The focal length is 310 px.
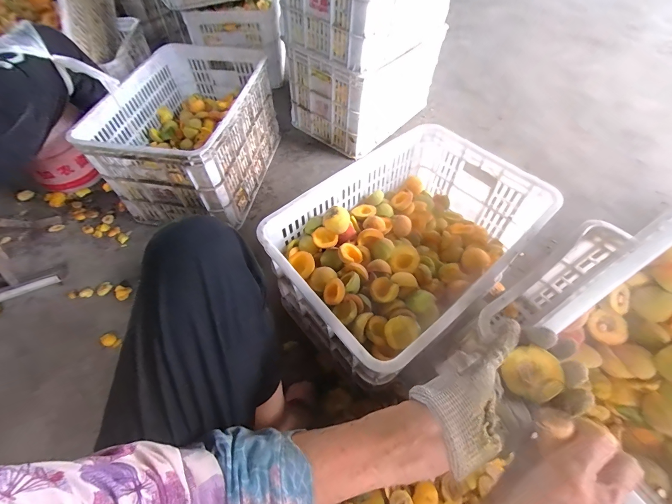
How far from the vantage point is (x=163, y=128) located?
90.6cm

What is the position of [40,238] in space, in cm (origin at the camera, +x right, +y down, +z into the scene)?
(-80.2, -3.7, 83.0)

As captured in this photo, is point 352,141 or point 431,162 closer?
point 431,162

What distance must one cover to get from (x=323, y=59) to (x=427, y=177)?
457 millimetres

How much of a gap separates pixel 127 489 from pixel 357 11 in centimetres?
93.4

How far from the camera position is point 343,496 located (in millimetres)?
254

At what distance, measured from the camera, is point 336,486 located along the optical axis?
0.835 ft

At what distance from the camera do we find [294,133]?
1112mm

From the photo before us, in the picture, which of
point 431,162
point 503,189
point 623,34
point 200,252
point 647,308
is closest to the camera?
point 200,252

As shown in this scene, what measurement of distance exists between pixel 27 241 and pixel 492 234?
47.49 inches

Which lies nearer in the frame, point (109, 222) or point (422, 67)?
point (109, 222)

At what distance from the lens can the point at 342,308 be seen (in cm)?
54.2

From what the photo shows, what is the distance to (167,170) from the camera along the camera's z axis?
716 mm

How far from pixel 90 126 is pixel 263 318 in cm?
70.4

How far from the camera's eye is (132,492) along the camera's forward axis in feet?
0.67

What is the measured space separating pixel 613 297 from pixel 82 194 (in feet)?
4.22

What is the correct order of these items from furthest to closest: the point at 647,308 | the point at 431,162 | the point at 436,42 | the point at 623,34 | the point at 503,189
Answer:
the point at 623,34, the point at 436,42, the point at 431,162, the point at 503,189, the point at 647,308

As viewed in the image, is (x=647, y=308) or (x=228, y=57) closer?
(x=647, y=308)

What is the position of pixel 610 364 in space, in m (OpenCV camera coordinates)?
(0.380, 0.155, 0.423)

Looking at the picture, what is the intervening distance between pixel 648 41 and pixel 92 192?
2282 millimetres

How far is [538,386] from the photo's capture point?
26.8 cm

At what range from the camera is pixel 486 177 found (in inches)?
27.13

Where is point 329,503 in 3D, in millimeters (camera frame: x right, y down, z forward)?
(-6, 209, 255)
